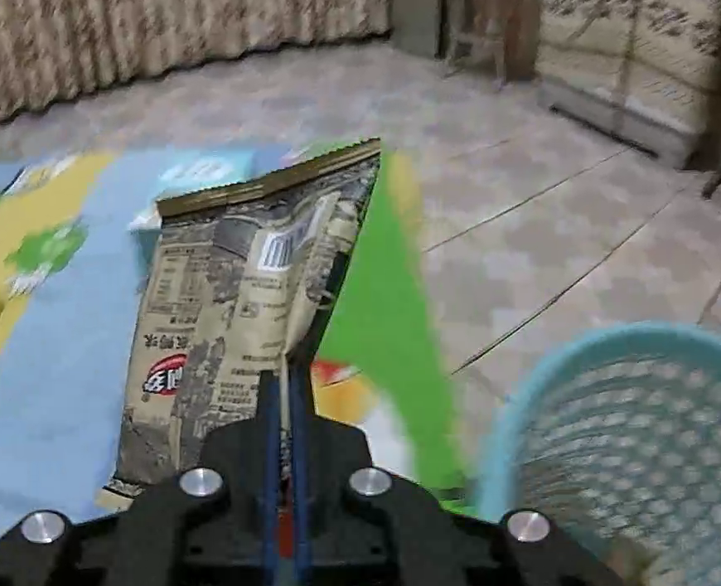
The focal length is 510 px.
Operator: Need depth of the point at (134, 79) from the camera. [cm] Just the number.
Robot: 222.6
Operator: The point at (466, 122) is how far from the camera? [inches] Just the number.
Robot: 72.6
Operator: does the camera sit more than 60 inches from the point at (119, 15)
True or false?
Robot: true
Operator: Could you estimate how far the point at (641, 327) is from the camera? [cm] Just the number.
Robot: 28.4
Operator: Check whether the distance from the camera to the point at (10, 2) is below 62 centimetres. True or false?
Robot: false
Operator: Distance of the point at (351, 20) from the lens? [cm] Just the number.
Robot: 264.1
